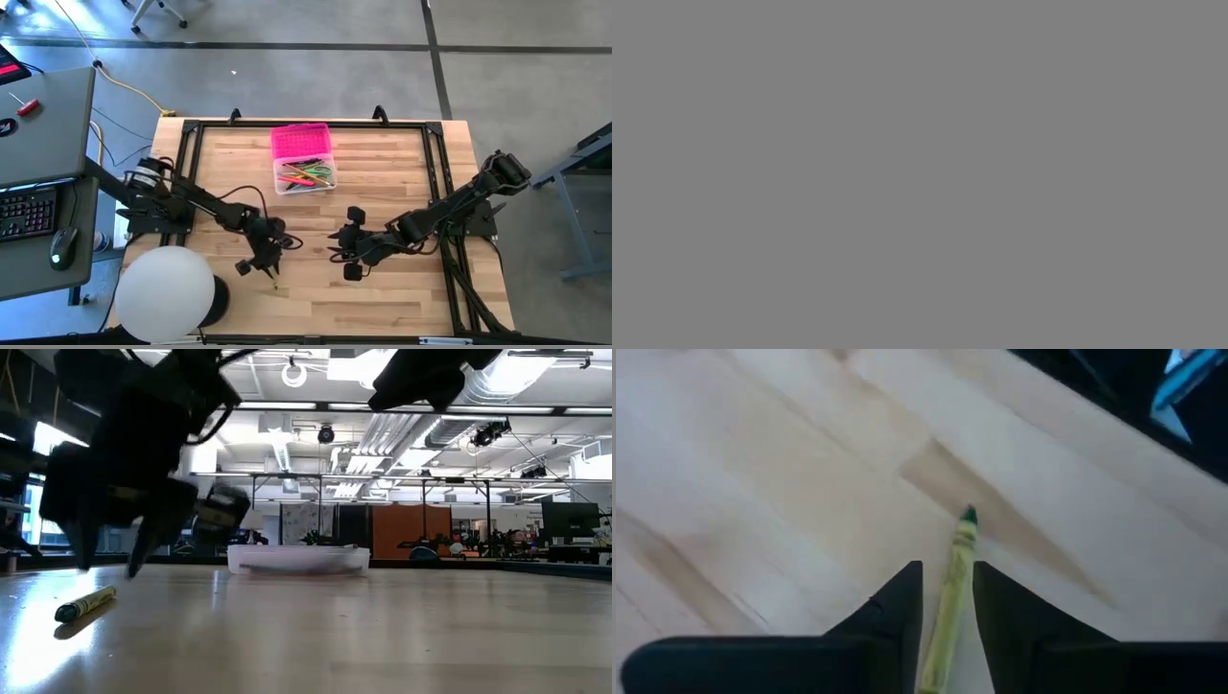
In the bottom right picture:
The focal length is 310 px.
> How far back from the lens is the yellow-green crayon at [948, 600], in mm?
114 mm
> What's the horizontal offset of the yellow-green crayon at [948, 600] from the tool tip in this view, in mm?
left 1 mm
